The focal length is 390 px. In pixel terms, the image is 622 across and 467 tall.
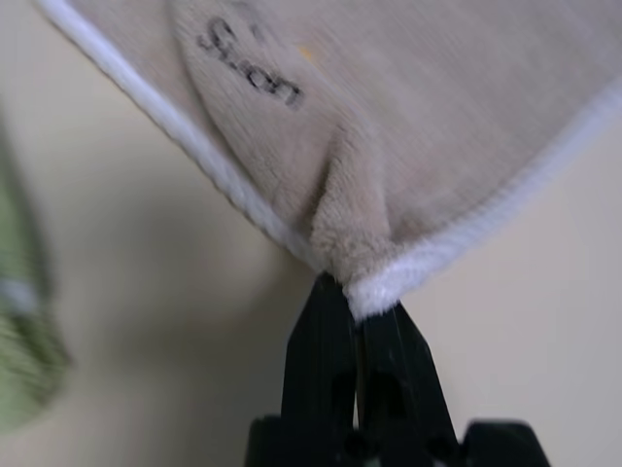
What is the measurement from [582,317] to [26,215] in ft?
0.76

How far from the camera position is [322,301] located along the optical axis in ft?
0.30

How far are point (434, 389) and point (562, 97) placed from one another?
14.8cm

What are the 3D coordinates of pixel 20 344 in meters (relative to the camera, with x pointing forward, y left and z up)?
(0.120, 0.092, -0.033)

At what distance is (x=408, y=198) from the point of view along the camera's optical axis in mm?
139

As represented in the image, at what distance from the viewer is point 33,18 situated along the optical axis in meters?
0.16

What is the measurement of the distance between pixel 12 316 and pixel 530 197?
0.680 ft

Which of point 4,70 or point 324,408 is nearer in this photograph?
point 324,408

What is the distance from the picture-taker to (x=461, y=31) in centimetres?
15.8

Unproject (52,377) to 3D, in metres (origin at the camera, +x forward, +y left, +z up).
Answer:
(0.130, 0.089, -0.047)

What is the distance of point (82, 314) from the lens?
13.8 cm

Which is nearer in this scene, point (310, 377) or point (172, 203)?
point (310, 377)

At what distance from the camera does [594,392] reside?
0.529 ft

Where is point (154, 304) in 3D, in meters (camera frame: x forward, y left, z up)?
(0.142, 0.059, -0.024)

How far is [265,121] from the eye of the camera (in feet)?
0.43

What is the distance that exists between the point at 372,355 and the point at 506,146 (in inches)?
4.53

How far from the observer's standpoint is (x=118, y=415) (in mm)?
132

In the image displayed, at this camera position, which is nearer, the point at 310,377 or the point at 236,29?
the point at 310,377

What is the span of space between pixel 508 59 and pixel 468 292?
9.9 cm

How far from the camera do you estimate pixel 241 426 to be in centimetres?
13.8

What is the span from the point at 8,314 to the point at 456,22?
0.647ft
